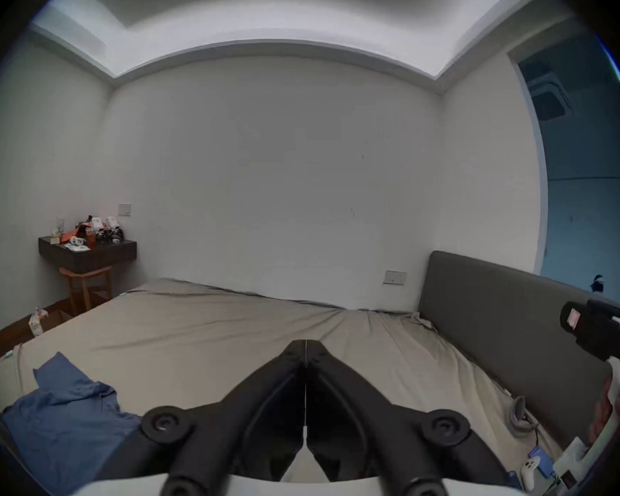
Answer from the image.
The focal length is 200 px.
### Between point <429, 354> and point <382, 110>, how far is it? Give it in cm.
161 centimeters.

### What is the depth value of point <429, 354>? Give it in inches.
32 inches.

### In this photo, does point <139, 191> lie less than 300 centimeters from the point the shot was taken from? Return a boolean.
True

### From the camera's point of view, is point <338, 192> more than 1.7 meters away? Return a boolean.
False

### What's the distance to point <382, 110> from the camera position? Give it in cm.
122 centimeters.

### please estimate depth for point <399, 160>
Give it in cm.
127 centimeters.

